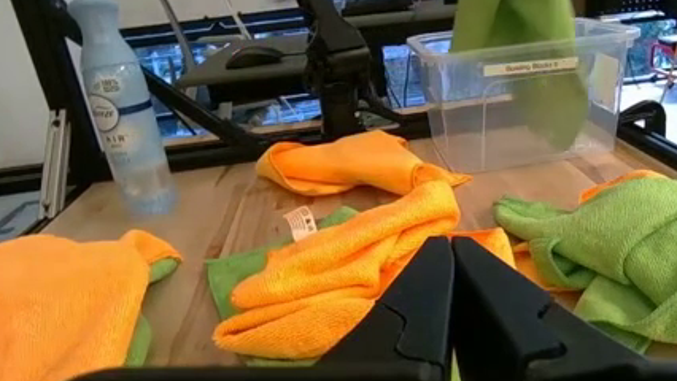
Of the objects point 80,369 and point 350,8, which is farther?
point 350,8

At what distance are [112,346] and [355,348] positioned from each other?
0.329 metres

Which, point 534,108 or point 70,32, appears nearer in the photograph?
point 534,108

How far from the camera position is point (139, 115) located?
1.931ft

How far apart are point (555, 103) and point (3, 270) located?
545 mm

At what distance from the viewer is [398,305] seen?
7.3 cm

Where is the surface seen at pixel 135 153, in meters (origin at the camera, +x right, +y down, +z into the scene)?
(-0.219, -0.042, 0.598)

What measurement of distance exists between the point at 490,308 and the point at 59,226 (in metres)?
0.675

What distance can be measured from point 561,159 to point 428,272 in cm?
58.7

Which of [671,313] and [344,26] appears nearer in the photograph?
[671,313]

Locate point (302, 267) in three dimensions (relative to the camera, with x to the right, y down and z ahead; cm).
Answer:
(-2.2, 5.1, 35.4)

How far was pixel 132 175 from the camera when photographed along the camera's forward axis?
608 mm

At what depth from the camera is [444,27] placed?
3.471 feet

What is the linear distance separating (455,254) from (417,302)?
2.2 cm

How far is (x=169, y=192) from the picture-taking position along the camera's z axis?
637 millimetres

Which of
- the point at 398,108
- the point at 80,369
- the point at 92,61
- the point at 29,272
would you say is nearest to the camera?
the point at 80,369

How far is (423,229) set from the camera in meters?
0.389

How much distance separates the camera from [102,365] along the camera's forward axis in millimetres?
337

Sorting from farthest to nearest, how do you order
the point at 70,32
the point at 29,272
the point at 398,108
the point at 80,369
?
1. the point at 398,108
2. the point at 70,32
3. the point at 29,272
4. the point at 80,369

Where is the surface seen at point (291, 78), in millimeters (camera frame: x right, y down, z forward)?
(-97, -242, 1127)

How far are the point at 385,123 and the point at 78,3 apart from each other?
42.1 centimetres

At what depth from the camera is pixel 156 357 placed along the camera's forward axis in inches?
15.41

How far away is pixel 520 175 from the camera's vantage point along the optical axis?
0.584 m
